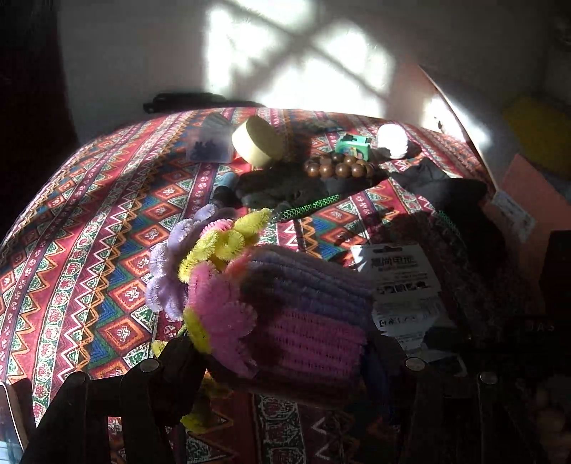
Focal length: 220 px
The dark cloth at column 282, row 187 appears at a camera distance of 25.8 centimetres.
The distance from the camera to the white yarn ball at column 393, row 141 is 30.1 centimetres.
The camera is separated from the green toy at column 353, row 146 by 29.3 centimetres.
